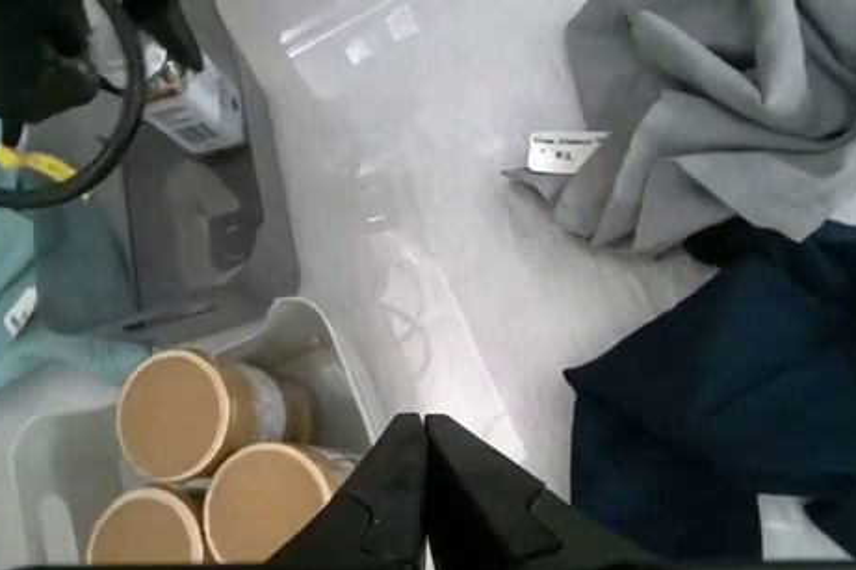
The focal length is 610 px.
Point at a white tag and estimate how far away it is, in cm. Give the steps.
Position in the image: (559, 149)
Edges: (530, 153), (593, 153)
Size in pixels = 593 - 530 = 63 px
Actual size ≈ 3.5 cm
Depth = focal length · actual size / size in pixels = 610 · 3.5 / 63 = 33.9 cm
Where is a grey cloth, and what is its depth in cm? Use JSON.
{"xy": [751, 95], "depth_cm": 26.5}
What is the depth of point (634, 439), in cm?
30.1
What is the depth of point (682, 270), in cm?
32.7
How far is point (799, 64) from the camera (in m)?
0.261
